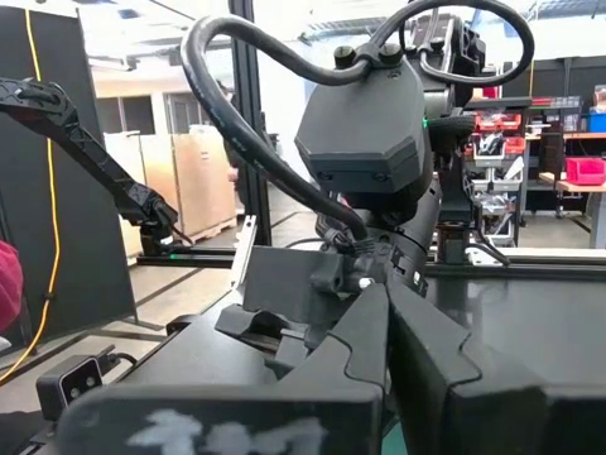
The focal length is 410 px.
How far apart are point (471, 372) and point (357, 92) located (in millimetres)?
173

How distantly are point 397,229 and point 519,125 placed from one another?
84.49 inches

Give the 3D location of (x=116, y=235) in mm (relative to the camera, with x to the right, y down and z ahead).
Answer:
(-1017, 45, 2354)

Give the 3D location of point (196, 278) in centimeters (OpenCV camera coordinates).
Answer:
(-78.8, 38.3, 314.6)

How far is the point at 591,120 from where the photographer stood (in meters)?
3.418

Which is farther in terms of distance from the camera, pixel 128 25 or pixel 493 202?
pixel 128 25

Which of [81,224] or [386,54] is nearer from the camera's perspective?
[386,54]

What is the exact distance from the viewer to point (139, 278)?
3183mm

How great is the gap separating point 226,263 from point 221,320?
1.803 ft

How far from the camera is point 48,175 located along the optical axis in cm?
207.1

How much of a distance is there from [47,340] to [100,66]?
124.65 inches

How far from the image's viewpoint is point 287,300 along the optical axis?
192 millimetres

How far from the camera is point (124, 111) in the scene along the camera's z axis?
4.463 meters

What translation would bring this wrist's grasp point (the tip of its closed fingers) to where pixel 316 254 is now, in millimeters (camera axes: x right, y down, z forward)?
(-15, -7, 80)

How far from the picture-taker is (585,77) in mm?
3570

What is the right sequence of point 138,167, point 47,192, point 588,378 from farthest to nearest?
point 138,167
point 47,192
point 588,378

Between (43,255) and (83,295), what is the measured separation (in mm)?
290

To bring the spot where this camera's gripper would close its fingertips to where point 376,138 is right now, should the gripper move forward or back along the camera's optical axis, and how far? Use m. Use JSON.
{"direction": "forward", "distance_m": 0.082}

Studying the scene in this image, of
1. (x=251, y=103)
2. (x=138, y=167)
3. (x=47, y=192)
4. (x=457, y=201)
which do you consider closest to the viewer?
(x=457, y=201)

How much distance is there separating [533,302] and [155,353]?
513 mm

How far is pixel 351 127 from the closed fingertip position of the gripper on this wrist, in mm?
112

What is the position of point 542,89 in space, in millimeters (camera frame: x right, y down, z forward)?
(2303, -1335, 3709)

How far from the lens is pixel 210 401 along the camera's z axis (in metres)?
0.036

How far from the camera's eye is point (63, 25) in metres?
2.060

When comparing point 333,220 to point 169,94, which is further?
point 169,94

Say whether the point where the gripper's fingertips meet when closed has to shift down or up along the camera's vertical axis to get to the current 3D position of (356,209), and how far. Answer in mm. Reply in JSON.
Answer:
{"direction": "up", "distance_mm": 30}

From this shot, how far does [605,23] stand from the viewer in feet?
12.211
